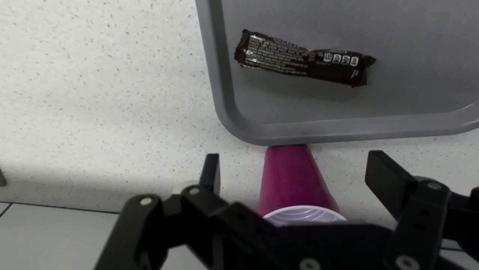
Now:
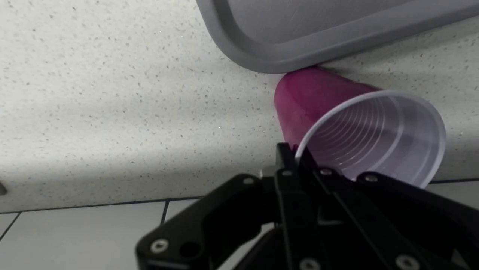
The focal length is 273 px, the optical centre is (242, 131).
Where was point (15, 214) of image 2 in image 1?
[7, 204]
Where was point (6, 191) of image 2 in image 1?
[5, 183]
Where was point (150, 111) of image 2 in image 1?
[153, 148]
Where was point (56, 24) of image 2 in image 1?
[99, 75]
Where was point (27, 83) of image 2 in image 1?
[60, 108]
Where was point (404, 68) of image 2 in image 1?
[350, 156]
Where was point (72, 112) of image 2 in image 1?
[89, 136]
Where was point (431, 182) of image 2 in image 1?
hidden
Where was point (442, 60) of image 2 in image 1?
hidden
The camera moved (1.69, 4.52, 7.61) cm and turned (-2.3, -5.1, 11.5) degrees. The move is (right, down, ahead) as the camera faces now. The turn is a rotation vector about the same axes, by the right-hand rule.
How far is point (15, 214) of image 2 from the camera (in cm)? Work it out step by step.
Match in image 1: (7, 204)
Lens distortion: small
Corrected for the turn = (7, 204) rotated by (2.3, 5.1, -11.5) degrees = (65, 228)
Parallax in x = 65 − 15 = 50 px
Pixels from centre = 65 − 242 = -177 px
Depth = (focal length × move right − pixels from centre × move ahead) / parallax = (273 × 1.69 − (-177) × 7.61) / 50 = (461.37 − (-1346.97)) / 50 = 1808.34 / 50 = 36.2 cm
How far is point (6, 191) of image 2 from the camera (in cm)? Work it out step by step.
Match in image 1: (5, 183)
Lens distortion: small
Corrected for the turn = (5, 183) rotated by (2.3, 5.1, -11.5) degrees = (59, 209)
Parallax in x = 59 − 6 = 53 px
Pixels from centre = 59 − 242 = -183 px
Depth = (focal length × move right − pixels from centre × move ahead) / parallax = (273 × 1.69 − (-183) × 7.61) / 53 = (461.37 − (-1392.63)) / 53 = 1854 / 53 = 35.0 cm
